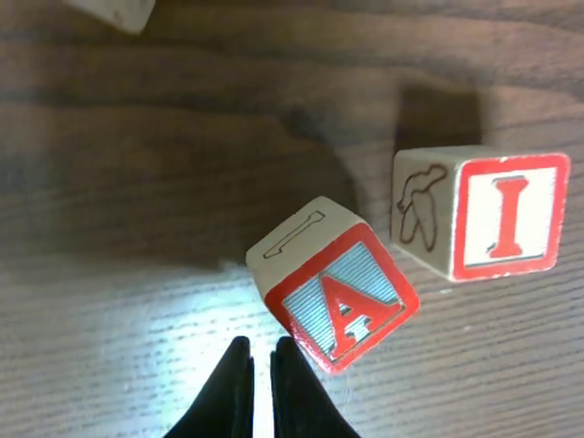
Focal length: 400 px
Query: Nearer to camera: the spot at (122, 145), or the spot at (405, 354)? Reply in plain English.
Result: Comparing how far the spot at (122, 145) and the spot at (405, 354) are from the camera, the nearer is the spot at (122, 145).
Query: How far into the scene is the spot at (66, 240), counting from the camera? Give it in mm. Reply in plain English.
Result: The spot at (66, 240) has a depth from the camera of 102mm.
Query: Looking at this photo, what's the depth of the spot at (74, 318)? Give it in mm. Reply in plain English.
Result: From the viewpoint of this photo, the spot at (74, 318) is 107mm away.
